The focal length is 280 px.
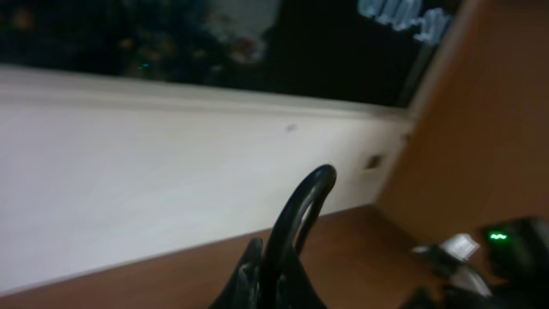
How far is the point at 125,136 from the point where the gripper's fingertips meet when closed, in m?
0.45

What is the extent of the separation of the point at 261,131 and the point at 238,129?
6.1 cm

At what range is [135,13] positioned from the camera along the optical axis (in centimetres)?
43.4

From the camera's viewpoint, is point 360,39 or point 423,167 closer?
point 360,39

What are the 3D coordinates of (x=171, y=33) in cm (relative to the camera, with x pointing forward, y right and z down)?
(47.7, -17.9, -20.8)

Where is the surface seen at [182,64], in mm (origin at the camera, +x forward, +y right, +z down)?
(515, -172, -167)

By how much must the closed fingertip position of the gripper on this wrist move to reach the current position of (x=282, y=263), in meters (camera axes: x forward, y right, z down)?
(-0.021, 0.003, -0.005)

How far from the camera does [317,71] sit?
2.300 feet

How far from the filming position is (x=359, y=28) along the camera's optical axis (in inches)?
27.60

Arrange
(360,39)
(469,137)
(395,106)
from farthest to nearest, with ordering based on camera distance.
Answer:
(395,106) > (469,137) > (360,39)

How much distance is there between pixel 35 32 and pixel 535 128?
110.4cm

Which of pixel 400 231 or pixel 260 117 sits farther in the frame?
pixel 400 231

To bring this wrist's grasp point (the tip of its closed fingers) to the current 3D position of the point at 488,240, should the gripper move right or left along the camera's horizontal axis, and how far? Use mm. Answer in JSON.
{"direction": "right", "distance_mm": 284}

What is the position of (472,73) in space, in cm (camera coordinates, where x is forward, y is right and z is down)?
(86.6, 61.9, -25.6)

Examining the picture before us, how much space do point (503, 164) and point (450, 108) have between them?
0.751ft

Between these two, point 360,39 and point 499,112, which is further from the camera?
point 499,112

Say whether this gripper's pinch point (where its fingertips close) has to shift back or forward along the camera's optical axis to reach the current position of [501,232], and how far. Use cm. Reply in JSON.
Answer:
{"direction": "forward", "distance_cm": 26.2}

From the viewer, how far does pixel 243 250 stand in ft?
2.40

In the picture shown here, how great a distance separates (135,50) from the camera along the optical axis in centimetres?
45.9

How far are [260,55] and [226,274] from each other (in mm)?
501

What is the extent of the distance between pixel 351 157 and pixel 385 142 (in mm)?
165

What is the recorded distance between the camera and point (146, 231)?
588 mm

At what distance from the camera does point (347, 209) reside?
3.450 ft

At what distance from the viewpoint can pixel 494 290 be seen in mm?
340

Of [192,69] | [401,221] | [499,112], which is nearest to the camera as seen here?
[192,69]

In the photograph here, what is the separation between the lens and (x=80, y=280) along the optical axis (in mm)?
540

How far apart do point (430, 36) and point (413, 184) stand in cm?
50.8
